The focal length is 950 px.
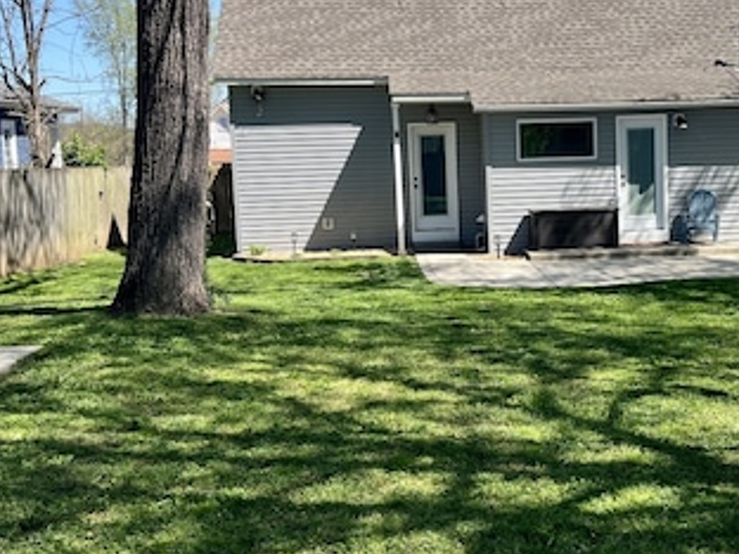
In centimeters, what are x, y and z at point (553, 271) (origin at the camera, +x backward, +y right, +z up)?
(-1291, 254, 8)

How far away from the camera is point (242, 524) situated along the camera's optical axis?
408cm

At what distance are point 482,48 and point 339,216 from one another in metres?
3.99

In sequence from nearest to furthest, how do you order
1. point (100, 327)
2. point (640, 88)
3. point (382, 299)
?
1. point (100, 327)
2. point (382, 299)
3. point (640, 88)

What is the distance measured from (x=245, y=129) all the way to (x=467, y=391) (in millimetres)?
11239

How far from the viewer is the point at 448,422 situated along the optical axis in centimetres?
546

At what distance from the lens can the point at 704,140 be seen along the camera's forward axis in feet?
48.7

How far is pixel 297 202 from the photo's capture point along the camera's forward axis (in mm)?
16749

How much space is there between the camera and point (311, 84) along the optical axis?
16303 millimetres

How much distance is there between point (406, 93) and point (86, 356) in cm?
913

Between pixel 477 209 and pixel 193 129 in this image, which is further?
pixel 477 209

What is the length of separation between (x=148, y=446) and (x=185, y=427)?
0.36m

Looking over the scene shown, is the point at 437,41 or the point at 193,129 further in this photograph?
the point at 437,41

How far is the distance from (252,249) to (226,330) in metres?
8.28

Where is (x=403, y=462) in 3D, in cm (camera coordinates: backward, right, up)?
(-476, 18, -93)

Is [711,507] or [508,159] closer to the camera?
[711,507]

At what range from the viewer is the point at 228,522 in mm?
4115

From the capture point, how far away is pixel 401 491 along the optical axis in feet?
14.3

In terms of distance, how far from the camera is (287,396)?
622 cm

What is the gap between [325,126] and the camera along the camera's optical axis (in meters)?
16.6

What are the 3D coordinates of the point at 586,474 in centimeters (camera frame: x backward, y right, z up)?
(-446, 104, -95)

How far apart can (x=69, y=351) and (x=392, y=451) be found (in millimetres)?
3687

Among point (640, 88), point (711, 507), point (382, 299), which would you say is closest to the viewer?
point (711, 507)
